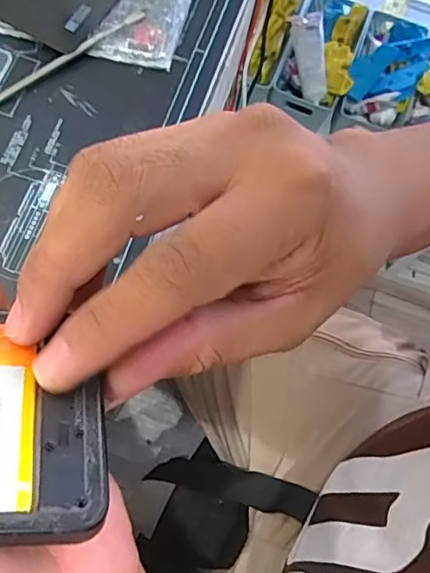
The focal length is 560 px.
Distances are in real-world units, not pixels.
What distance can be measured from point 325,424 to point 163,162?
0.37 m

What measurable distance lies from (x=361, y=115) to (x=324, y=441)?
62.8 cm

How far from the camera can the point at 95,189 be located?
0.500 ft

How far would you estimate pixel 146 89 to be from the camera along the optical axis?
36.3cm

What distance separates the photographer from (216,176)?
16.5cm

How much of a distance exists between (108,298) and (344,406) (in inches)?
14.21

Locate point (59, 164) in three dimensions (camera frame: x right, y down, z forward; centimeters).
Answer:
(-9.4, -7.3, 33.2)

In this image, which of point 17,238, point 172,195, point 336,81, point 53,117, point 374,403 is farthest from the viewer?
point 336,81

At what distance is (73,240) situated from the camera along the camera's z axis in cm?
15.3

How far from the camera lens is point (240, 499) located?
48.7 cm

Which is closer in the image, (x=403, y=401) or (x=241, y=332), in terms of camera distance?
(x=241, y=332)

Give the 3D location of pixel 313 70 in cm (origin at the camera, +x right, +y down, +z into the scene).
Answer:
(14.8, -33.4, 92.0)

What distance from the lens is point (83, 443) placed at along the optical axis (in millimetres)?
148

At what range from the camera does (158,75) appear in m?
0.37

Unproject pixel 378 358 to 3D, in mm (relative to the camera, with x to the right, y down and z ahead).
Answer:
(139, 63, 498)

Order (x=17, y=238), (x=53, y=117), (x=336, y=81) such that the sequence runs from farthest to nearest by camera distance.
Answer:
(x=336, y=81)
(x=53, y=117)
(x=17, y=238)

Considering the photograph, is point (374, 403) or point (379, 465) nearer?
point (379, 465)

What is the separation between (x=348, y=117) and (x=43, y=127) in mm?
690

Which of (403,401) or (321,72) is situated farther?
(321,72)

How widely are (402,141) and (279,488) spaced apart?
315mm

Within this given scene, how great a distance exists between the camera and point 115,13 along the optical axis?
0.37 metres

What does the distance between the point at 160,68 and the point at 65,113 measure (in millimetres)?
68

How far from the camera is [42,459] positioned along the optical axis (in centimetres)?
14.2
